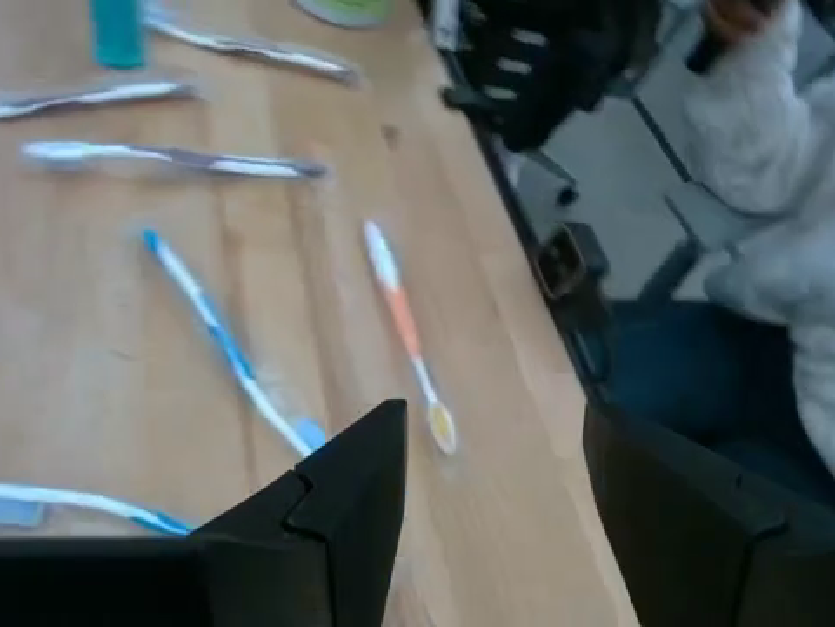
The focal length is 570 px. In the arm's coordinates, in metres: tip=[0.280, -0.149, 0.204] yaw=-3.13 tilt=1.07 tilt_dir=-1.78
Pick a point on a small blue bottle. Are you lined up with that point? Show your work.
Small blue bottle: at (117, 28)
Going straight down, the gripper lands at: (301, 620)
Offset right in the picture ≈ -0.192 m
Offset up in the picture ≈ 0.346 m
Picture right, in the arm's axes = (cos(yaw), sin(yaw)) = (cos(-3.13), sin(-3.13)) = (-1.000, -0.012)
Picture up, in the arm's axes = (-sin(yaw), cos(yaw)) = (0.012, -1.000)
Move = offset right × picture right + offset up × picture up = -0.192 × (-1.000, -0.012) + 0.346 × (0.012, -1.000) = (0.196, -0.344) m
Target = tip + move = (0.280, -0.149) + (0.196, -0.344) = (0.476, -0.493) m
Length of the move = √(0.196² + (-0.344)²) = 0.396 m
Lined up (within 0.02 m)? 0.396 ≥ 0.02, so no
